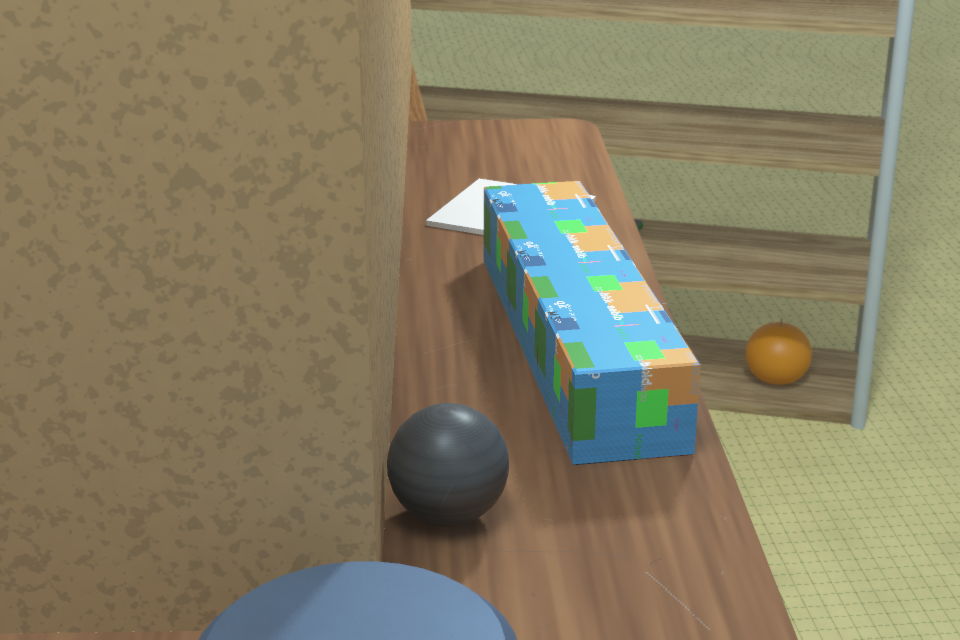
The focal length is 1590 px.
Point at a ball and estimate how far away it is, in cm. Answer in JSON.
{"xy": [448, 464], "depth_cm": 49.8}
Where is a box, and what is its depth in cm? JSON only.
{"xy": [589, 326], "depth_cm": 57.3}
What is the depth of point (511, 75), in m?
3.154
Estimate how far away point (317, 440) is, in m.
0.443
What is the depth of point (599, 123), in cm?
185.3
